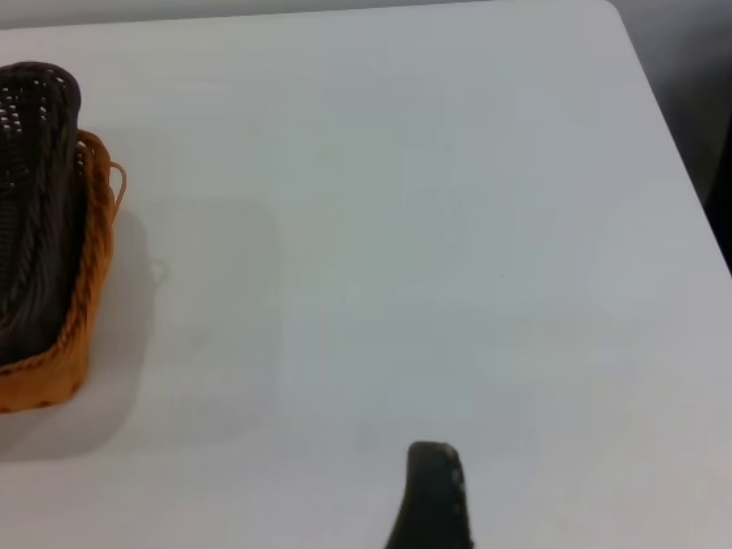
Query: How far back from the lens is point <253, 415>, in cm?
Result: Roughly 51.3 cm.
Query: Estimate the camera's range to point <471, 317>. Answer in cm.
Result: The camera is 55.6 cm from point <471, 317>.
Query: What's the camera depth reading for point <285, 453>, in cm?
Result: Maybe 49.9 cm.
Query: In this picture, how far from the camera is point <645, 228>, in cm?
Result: Somewhere near 60.0 cm.
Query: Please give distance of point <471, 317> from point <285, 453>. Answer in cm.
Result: 15.9 cm
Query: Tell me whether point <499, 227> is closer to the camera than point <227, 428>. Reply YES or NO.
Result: NO
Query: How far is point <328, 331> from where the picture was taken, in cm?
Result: About 54.8 cm.
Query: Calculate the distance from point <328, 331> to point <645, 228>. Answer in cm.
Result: Close to 24.8 cm.
